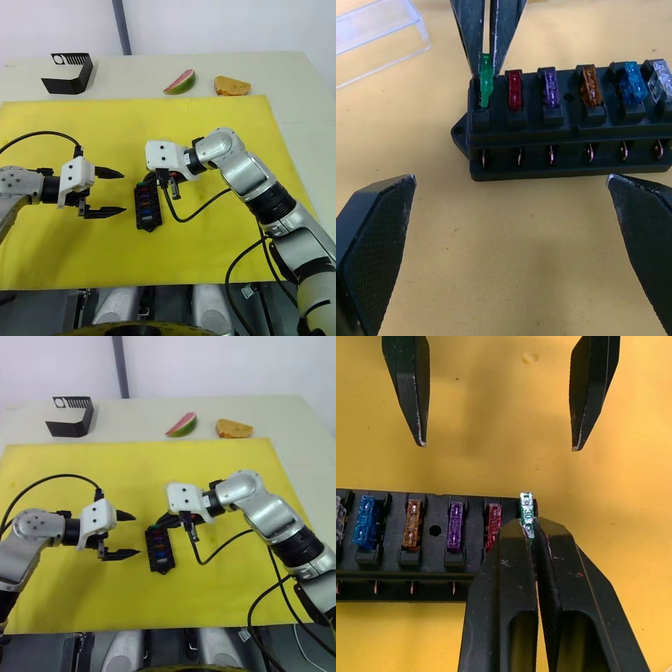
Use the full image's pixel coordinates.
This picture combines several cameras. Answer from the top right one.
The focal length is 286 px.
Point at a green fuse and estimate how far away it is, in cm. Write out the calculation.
Pixel: (485, 85)
Opposite edges: (486, 53), (486, 106)
Span in the image = 106 - 53 = 53 px
Physical span ≈ 2.2 cm
Distance = focal length × physical span / span in the image = 286 × 2.2 / 53 = 11.9 cm
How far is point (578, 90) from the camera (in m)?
0.13
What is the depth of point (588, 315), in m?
0.11
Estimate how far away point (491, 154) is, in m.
0.13
